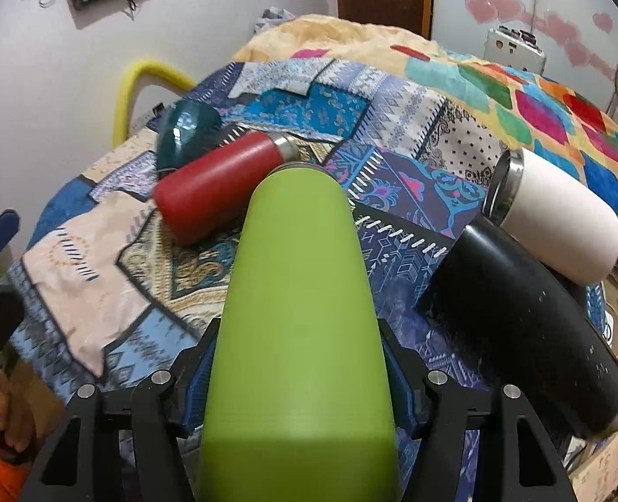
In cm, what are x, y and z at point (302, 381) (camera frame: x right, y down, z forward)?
(-0.2, 3.6, 6.8)

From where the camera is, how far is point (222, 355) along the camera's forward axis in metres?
0.082

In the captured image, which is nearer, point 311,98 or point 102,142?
point 311,98

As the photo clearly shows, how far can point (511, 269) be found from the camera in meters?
0.121

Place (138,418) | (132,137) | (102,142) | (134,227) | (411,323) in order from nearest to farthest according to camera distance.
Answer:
(138,418), (411,323), (134,227), (132,137), (102,142)

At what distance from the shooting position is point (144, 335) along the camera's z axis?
0.169m

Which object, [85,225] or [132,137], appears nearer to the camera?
[85,225]

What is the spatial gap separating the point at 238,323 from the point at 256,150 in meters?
0.156

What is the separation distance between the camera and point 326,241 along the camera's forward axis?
0.364 feet

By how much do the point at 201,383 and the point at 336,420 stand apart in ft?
0.153

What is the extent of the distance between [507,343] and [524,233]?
90 millimetres

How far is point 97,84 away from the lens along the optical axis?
70.3 centimetres

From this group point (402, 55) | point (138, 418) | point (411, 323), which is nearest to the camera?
point (138, 418)

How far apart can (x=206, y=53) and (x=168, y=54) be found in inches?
10.06

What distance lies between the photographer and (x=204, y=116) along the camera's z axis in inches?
9.81

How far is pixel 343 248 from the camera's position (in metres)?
0.113

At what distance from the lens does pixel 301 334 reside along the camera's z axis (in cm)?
7.9

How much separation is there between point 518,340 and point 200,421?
0.163 m

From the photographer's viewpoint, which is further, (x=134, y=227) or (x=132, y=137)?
(x=132, y=137)

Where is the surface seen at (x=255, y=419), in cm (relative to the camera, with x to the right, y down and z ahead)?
(-1.4, 4.5, 6.1)

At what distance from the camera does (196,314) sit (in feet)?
0.585

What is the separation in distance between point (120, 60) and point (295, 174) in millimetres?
1260

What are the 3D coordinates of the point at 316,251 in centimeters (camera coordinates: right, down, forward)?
(0.3, 0.0, 10.5)
